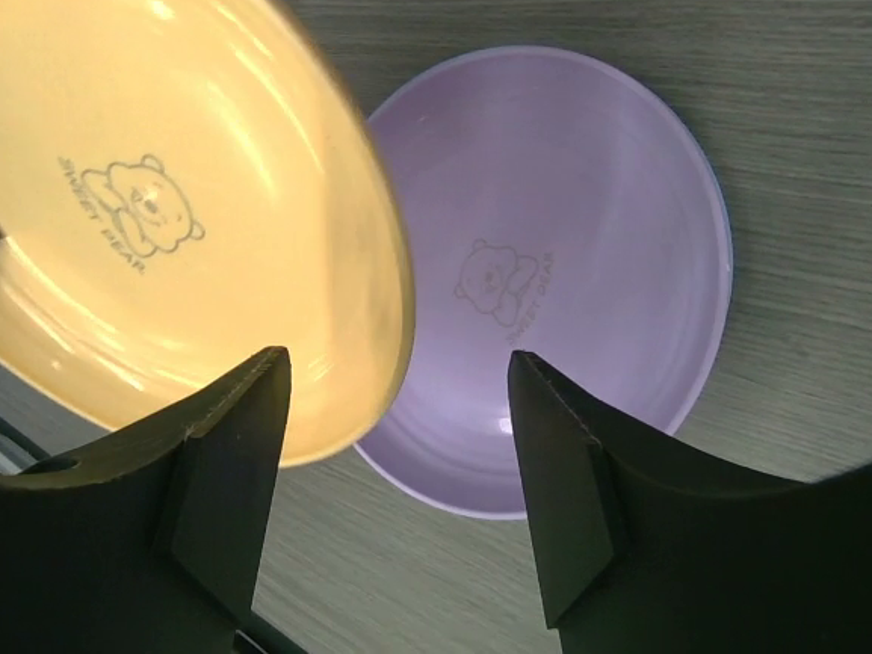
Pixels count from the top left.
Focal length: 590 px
the lilac plate at <561, 200> is the destination; in depth from the camera, the orange-yellow plate at <174, 169> goes farther
In this photo, the way the lilac plate at <561, 200> must go, left or right, to reach the orange-yellow plate at <174, 169> is left.
